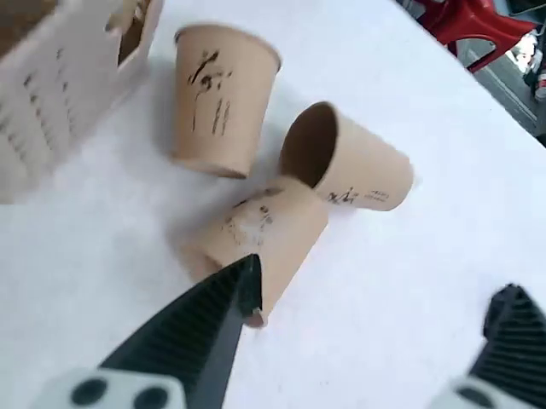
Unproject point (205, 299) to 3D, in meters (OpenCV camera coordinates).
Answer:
(-0.021, 0.026, 0.107)

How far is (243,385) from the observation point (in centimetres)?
29.1

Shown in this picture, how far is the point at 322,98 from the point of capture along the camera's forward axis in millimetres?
366

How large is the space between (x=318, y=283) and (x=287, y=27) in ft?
0.780

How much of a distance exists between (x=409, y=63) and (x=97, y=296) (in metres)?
0.388

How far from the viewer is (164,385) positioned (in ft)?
0.244

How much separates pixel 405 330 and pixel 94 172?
0.303m

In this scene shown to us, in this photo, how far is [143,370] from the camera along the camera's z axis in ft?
0.267

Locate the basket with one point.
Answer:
(60, 86)

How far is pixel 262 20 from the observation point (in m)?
0.350

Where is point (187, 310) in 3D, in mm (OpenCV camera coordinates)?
(-25, 28, 101)

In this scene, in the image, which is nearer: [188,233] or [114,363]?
[114,363]

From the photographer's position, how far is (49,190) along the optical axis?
0.805 ft

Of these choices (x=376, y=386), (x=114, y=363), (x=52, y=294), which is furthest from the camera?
(x=376, y=386)

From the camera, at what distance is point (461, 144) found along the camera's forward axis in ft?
1.484

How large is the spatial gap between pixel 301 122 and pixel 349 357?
204 mm

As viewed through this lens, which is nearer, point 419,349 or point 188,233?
point 188,233

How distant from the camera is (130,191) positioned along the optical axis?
0.878 feet
